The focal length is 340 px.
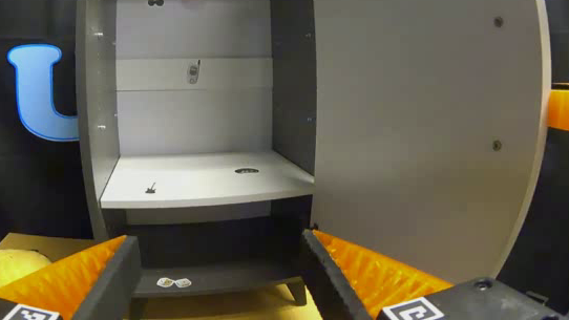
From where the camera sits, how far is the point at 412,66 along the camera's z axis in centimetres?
33.0

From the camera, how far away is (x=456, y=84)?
281mm

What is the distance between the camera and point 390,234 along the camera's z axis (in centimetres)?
40.1

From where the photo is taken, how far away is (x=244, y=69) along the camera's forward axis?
28.88 inches

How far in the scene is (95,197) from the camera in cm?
43.5

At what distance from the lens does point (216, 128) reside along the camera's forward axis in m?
0.756

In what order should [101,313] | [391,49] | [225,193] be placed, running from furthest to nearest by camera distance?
1. [225,193]
2. [391,49]
3. [101,313]

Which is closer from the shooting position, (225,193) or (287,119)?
(225,193)

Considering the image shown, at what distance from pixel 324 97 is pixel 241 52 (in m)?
0.307

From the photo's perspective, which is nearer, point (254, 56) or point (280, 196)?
point (280, 196)

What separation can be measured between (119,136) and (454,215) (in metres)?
0.664

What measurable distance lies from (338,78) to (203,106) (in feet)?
1.210

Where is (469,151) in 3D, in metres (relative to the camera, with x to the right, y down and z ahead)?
(0.172, 0.002, 0.280)

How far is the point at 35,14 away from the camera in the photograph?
2.090 ft

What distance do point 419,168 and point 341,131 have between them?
16.2cm

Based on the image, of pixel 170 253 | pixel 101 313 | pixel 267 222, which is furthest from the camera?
pixel 267 222

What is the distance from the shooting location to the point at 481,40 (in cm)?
24.1

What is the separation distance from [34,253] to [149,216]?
0.296 metres

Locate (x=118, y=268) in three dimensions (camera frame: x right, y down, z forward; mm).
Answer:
(-63, 54, 119)

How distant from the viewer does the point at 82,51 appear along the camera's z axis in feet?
1.190

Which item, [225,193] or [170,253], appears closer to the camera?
[225,193]

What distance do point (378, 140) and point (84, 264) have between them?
0.361m

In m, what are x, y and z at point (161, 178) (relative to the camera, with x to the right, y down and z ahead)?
(-0.214, 0.044, 0.567)
